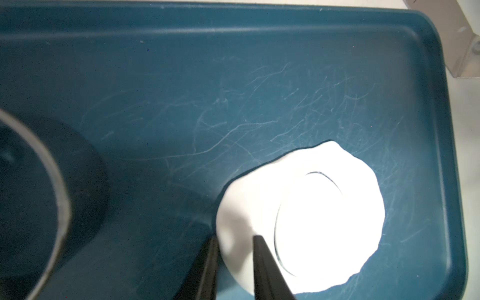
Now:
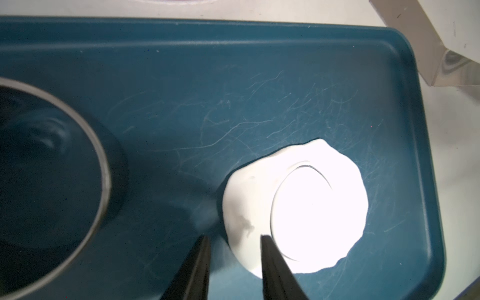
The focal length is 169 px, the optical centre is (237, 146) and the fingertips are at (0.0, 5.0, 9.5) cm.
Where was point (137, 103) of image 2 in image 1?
[117, 104]
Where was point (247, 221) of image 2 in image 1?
[247, 238]
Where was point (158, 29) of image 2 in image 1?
[140, 14]
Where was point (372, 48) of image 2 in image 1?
[392, 35]
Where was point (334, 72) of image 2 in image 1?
[348, 63]
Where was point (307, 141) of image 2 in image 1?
[317, 144]
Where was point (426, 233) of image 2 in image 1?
[446, 241]
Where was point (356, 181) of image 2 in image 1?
[371, 188]
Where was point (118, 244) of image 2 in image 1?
[99, 269]
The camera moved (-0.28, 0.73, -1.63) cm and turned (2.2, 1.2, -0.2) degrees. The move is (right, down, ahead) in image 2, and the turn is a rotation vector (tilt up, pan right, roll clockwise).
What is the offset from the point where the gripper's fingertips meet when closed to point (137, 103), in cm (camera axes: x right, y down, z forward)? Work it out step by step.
In image 1: (117, 104)
Lens distortion: small
With the camera's turn undone = (117, 104) rotated by (-2.2, -1.2, 0.2) degrees = (113, 110)
Parallax in x = 113 - 137 = -24 px
Pixels from centre = 113 - 237 = -124 px
Depth = (focal length * move right - pixels from centre * move ahead) / parallax = (169 * (-0.28) - (-124) * (-1.63)) / (-24) = (-47.32 - 202.12) / (-24) = -249.44 / (-24) = 10.4 cm
Right of the camera ≈ -6.1 cm
Down from the camera ≈ -2.5 cm
Offset = (right, down, depth) - fingertips = (-6.1, -2.5, 10.4) - (0.0, 5.0, 9.5) = (-6.1, -7.5, 0.9) cm
Is that point where the fingertips would close? no
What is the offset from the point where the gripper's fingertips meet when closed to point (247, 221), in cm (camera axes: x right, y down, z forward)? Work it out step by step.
In image 1: (247, 238)
Lens distortion: small
With the camera's turn undone = (247, 238) rotated by (-2.2, -1.2, 0.2) degrees = (243, 247)
Parallax in y = 247 - 221 = 26 px
Pixels from centre = 247 - 146 = 101 px
Depth = (focal length * move down - pixels from centre * move ahead) / parallax = (169 * 0.73 - 101 * (-1.63)) / 26 = (123.37 - (-164.63)) / 26 = 288 / 26 = 11.1 cm
Right of the camera ≈ 0.7 cm
Down from the camera ≈ 4.6 cm
Offset = (right, down, depth) - fingertips = (0.7, 4.6, 11.1) - (0.0, 5.0, 9.5) = (0.7, -0.4, 1.6) cm
Is that point where the fingertips would close? no
